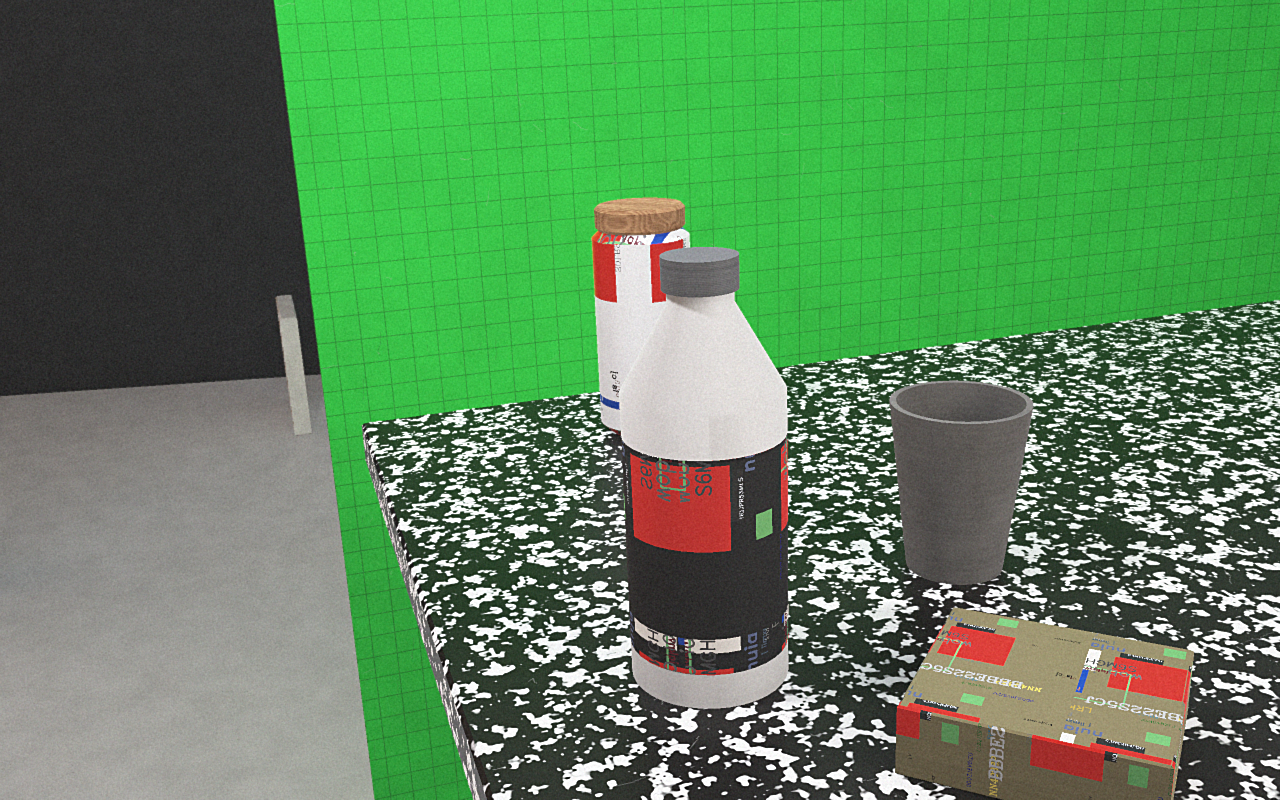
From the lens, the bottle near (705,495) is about 0.455 metres away.
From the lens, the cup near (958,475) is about 0.552 metres away.
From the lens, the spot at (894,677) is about 0.499 metres away.
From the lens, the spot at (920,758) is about 0.430 metres away.
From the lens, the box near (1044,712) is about 0.421 metres away.
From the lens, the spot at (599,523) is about 0.661 metres away.
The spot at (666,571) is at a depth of 0.470 metres.
